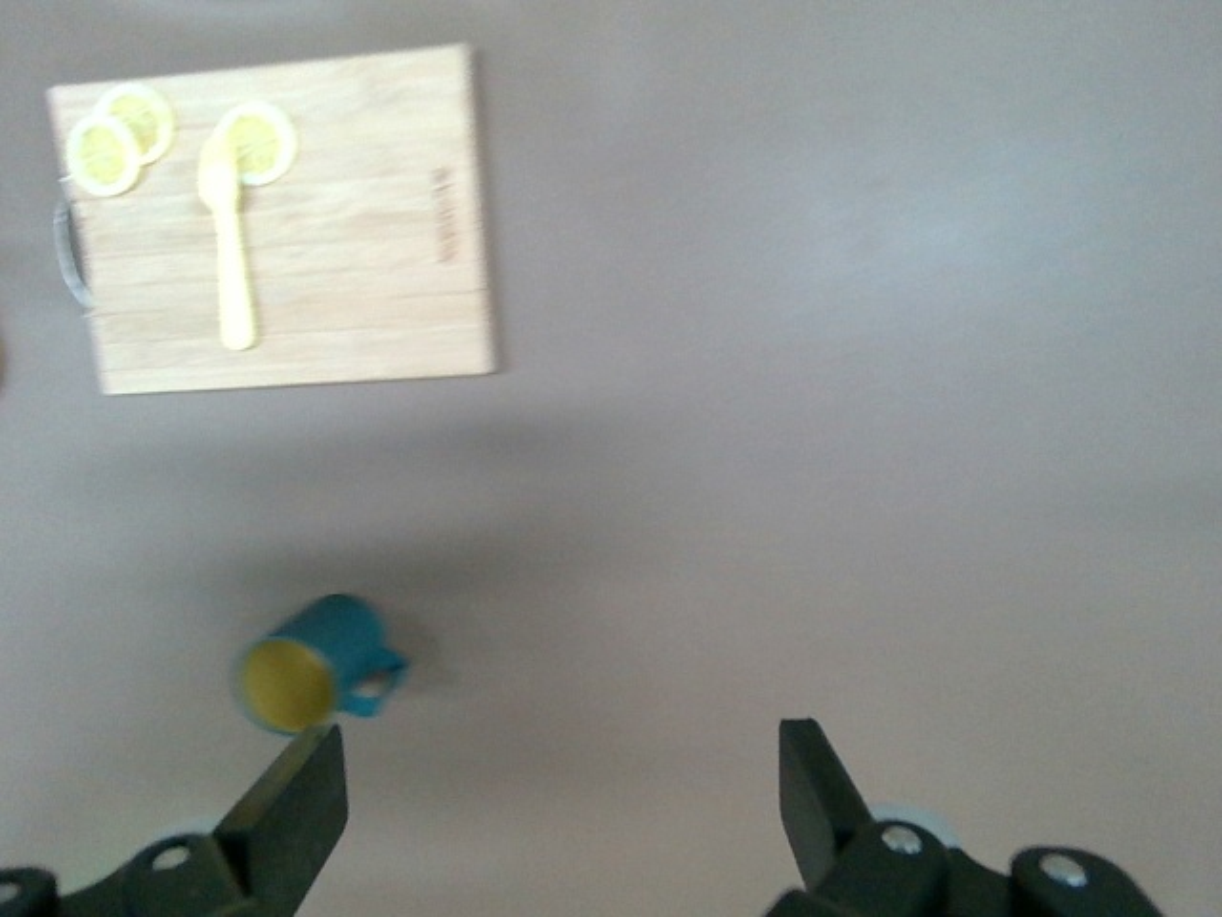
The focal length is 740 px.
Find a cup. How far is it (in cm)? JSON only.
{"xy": [325, 663], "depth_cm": 53.8}
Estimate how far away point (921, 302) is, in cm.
54.0
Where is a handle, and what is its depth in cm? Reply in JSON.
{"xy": [231, 256], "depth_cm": 56.9}
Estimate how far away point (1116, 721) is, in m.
0.577
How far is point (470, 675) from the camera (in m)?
0.628
